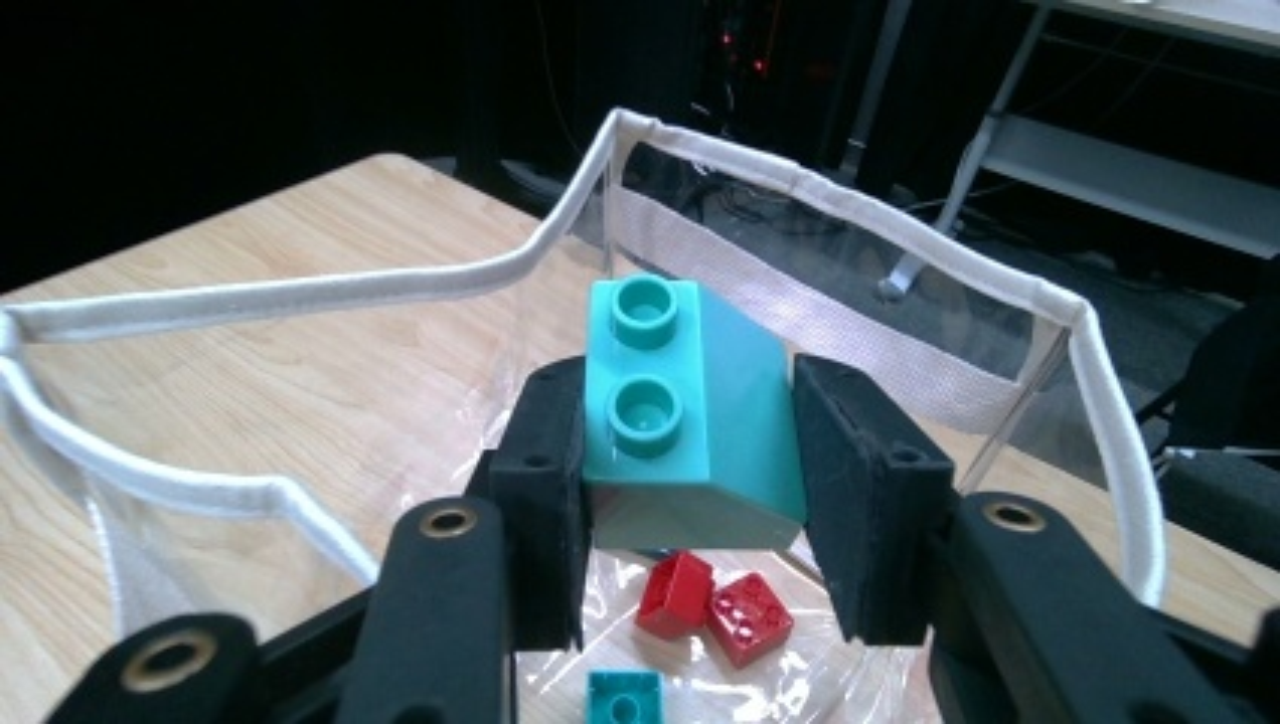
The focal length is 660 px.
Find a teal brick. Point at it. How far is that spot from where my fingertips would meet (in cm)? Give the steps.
Where the fingertips would meet: pixel (690, 400), depth ≈ 11.2 cm
Teal brick: pixel (686, 411), depth ≈ 9.0 cm
Forward = object depth - fingertip depth = 9.0 - 11.2 = -2.2 cm
Right of the fingertips ≈ -0.2 cm
Down from the fingertips ≈ 0.0 cm
Straight-line distance = sqrt(forward^2 + right^2 + down^2) = sqrt((-2.2)^2 + (-0.2)^2 + 0.0^2) = 2.2 cm
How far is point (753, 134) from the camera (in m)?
2.03
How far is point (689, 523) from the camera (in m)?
0.09
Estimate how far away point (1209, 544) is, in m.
0.39
